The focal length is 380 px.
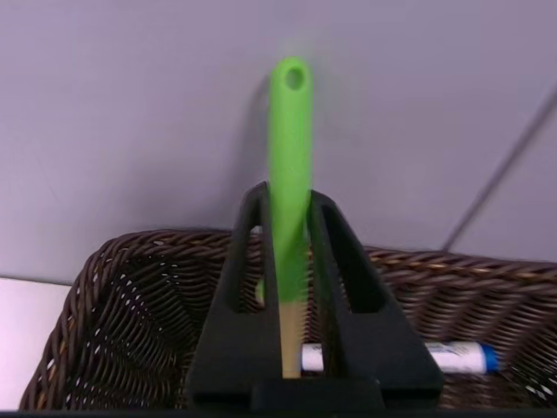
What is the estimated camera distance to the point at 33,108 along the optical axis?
138 mm

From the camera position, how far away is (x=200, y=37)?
11.0 cm

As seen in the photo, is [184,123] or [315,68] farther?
[184,123]

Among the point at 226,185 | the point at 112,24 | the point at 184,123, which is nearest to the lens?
the point at 112,24

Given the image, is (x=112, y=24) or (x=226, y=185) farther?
(x=226, y=185)

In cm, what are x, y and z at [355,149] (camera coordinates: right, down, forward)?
(2.8, -2.2, 14.2)

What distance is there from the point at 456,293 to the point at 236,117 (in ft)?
0.464

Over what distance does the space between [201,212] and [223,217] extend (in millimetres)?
11

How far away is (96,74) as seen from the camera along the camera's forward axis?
0.123 meters

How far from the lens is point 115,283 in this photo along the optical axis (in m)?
0.187

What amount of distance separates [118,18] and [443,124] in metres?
0.108

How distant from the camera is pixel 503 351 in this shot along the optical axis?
0.236 metres

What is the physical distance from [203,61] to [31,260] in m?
0.231

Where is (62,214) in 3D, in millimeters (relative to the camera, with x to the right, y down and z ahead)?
(-122, 3, 203)

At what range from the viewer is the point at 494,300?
194 millimetres

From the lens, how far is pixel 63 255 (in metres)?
0.247

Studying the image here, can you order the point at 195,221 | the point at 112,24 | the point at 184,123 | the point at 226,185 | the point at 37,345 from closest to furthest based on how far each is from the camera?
the point at 112,24
the point at 184,123
the point at 226,185
the point at 195,221
the point at 37,345

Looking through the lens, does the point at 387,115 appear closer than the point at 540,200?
Yes

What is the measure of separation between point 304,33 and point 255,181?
70mm

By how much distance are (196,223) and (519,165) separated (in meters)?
0.144

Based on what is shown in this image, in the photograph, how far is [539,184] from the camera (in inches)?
5.81

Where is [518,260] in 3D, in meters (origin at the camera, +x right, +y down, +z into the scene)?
(0.119, 0.026, 0.191)

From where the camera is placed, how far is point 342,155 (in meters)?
0.145
